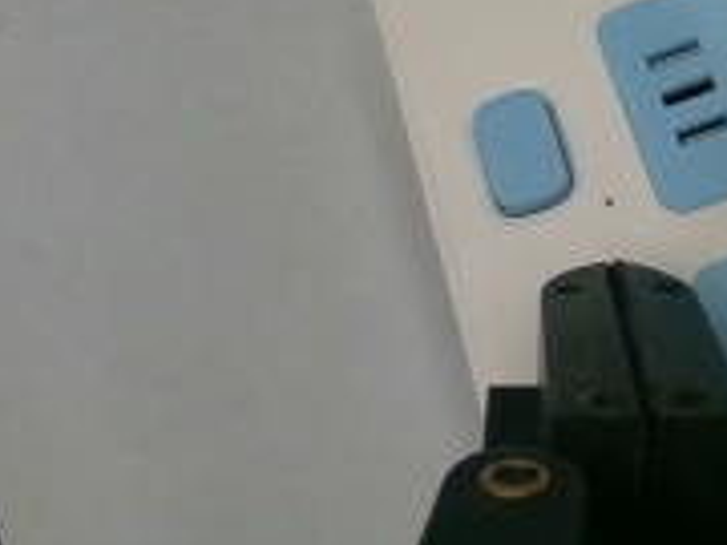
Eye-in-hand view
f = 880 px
[request] Tell me how far into the scene the blue switch at (x=523, y=151) sits, measured from the camera. Use cm. Tell me briefly.
[reply] 12.3 centimetres from the camera.
[request] What distance separates the point at (x=78, y=119) from the camera, in cm? Tell me briefly.
[reply] Looks like 19.8 centimetres.
[request] Checking: how far is the point at (x=94, y=296) from my camera right now, in cm? Answer in a sentence.
[reply] The depth is 18.2 centimetres.
